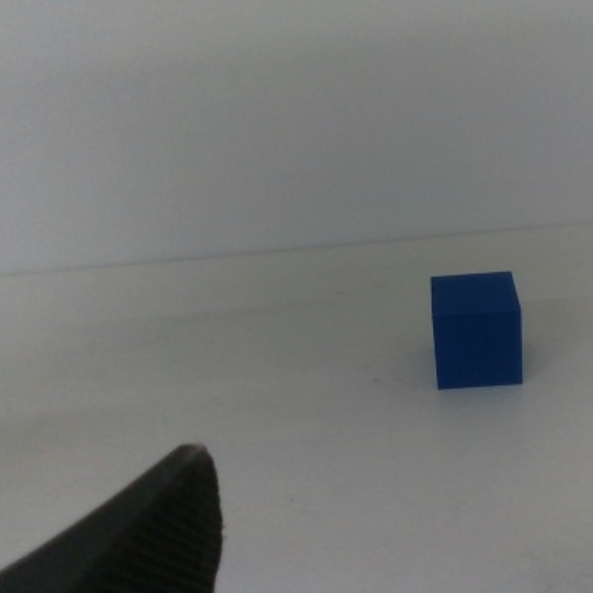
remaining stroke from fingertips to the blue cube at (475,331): 298 mm
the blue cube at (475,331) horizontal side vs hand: Right
